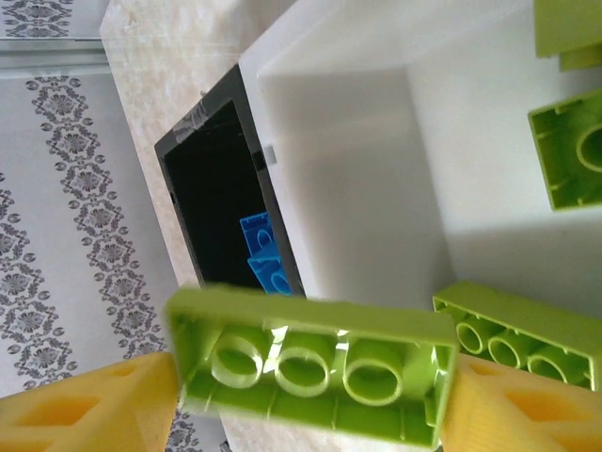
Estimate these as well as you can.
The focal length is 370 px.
closer to camera (the spot at (360, 373) vs the spot at (76, 35)) ... spot at (360, 373)
closer: the spot at (33, 318) or the spot at (288, 188) ... spot at (288, 188)
the spot at (23, 20) distance from viewpoint (inches) ... 17.8
lens-to-spot at (249, 14) distance (inches) ... 9.5
camera-to-spot at (539, 104) distance (inches) ... 5.1
